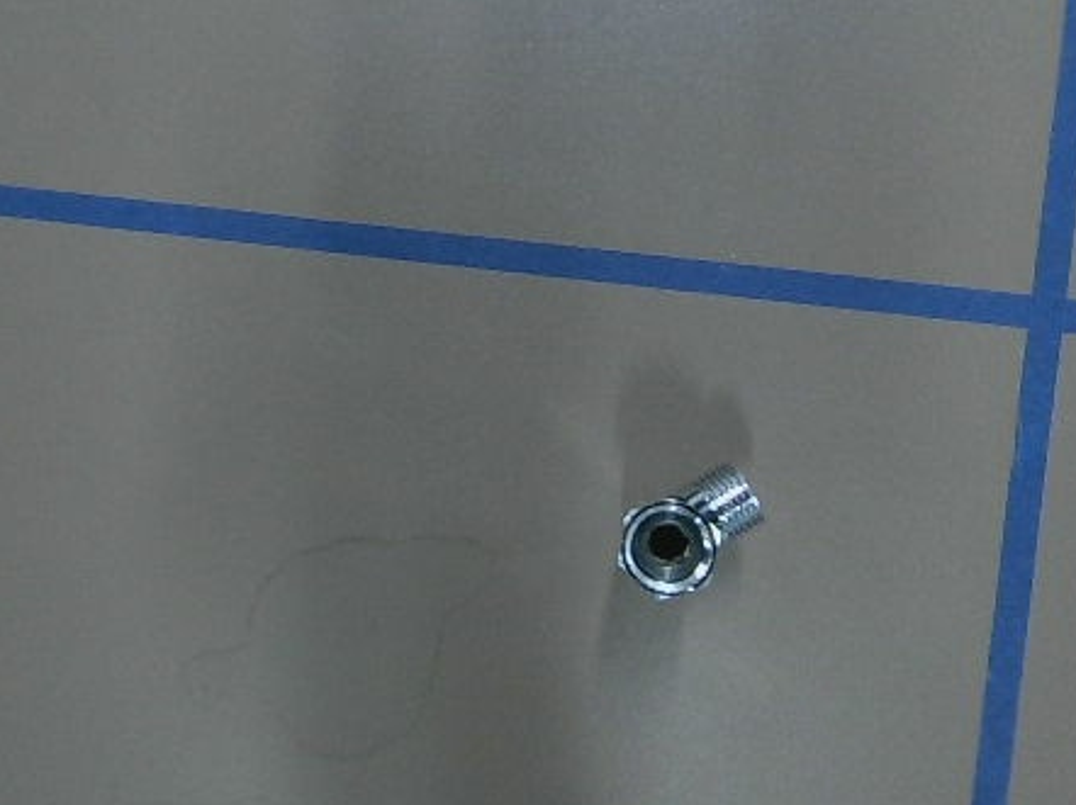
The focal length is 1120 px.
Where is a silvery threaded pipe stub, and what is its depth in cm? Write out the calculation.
Location: (670, 541)
Edges: (670, 496), (710, 574)
Apparent size = sqrt((710 - 670)^2 + (574 - 496)^2) = 88 px
Physical size ≈ 2.2 cm
Depth = focal length * physical size / apparent size = 1120 * 2.2 / 88 = 28.0 cm
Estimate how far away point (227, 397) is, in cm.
35.6
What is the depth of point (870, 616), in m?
0.34
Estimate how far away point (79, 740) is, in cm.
35.9
